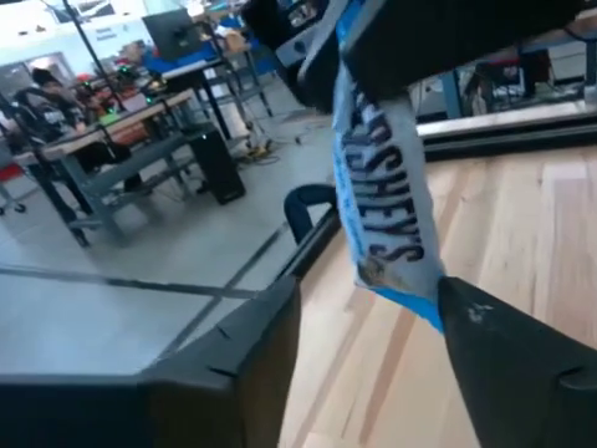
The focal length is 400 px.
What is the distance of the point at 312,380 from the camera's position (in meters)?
0.317

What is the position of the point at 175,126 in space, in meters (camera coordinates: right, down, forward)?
(-1.113, -0.899, 3.835)

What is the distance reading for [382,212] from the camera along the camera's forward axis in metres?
0.106

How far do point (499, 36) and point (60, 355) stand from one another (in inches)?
103.30

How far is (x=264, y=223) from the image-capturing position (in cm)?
284.1

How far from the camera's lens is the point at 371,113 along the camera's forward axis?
0.098 metres

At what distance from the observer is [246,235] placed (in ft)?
9.092

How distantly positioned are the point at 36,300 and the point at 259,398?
3.482 m

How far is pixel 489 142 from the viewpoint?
54.9 cm

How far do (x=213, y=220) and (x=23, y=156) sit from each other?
156.5cm

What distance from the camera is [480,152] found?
0.559 metres

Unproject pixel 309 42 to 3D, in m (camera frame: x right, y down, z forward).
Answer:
(0.005, -0.079, 0.176)

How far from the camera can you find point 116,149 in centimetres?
345.8

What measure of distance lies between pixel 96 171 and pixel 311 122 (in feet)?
8.104

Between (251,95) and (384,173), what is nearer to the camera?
(384,173)

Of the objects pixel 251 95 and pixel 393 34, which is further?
pixel 251 95

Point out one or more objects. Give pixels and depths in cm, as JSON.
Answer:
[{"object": "blue-and-white candy bar", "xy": [382, 213], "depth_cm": 10.7}]
